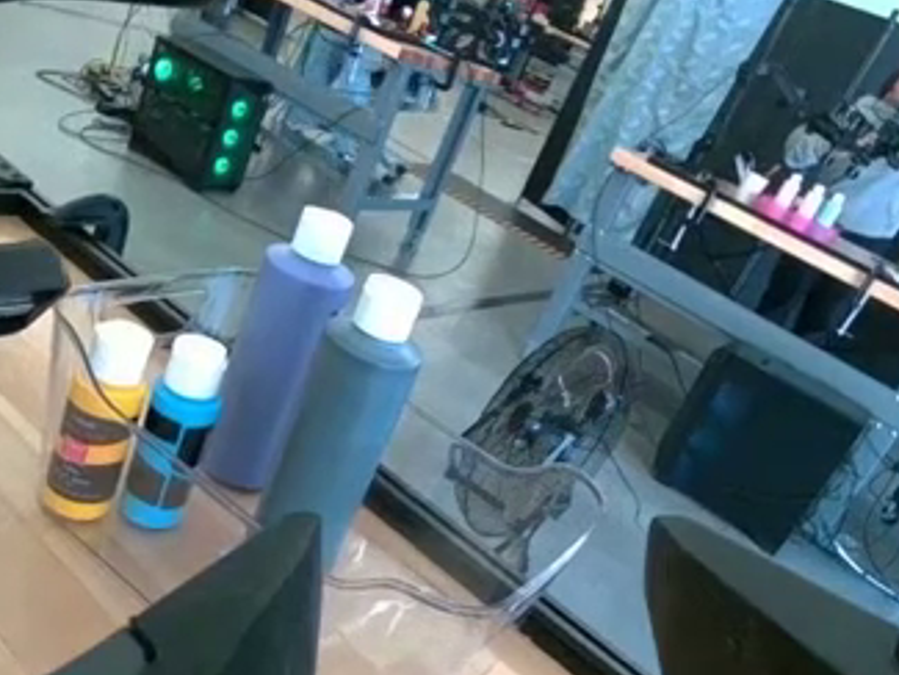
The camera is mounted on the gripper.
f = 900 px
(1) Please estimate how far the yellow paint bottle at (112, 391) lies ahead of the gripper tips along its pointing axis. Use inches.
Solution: 11.7 inches
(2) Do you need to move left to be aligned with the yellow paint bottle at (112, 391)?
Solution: Yes
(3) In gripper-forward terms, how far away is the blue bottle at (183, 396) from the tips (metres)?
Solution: 0.304 metres
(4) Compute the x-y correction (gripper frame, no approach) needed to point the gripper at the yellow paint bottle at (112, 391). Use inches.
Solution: Left: 5.9 inches; down: 3.5 inches
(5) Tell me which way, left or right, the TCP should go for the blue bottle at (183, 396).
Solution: Left
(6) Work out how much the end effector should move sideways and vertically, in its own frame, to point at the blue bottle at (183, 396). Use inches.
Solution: Left: 4.7 inches; down: 3.7 inches
